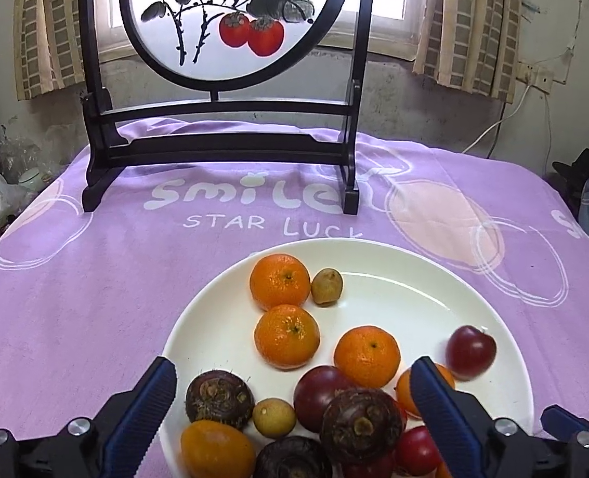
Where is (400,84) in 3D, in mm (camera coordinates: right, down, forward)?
(336, -504, 904)

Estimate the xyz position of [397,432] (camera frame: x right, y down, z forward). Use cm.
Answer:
(5.2, 9.5, 13.3)

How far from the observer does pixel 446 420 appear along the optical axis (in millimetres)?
76

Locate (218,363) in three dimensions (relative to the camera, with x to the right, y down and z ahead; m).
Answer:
(-0.053, 0.085, 0.203)

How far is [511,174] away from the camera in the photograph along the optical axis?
483 millimetres

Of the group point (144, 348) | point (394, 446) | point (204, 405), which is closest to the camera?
point (394, 446)

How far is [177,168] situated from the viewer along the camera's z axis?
425 millimetres

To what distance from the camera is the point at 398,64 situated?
0.86m

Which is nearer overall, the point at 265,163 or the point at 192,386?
the point at 192,386

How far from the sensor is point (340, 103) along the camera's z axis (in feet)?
1.19

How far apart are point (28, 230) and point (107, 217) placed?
4.67 inches

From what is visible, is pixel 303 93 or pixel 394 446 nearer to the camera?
pixel 394 446

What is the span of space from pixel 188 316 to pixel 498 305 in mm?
284

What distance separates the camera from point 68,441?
55 millimetres

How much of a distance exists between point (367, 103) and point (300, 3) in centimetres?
76.1

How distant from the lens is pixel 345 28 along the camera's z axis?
81.8 cm

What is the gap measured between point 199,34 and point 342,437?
41.0 centimetres

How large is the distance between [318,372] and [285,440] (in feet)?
0.14

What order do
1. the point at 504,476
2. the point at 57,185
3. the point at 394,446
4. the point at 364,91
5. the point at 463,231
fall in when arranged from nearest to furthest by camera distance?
the point at 504,476 → the point at 394,446 → the point at 463,231 → the point at 57,185 → the point at 364,91

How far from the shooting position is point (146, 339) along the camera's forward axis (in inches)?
8.70

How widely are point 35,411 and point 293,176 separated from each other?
386 mm

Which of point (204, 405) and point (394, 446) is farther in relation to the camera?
point (204, 405)

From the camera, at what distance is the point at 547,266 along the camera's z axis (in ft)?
1.01
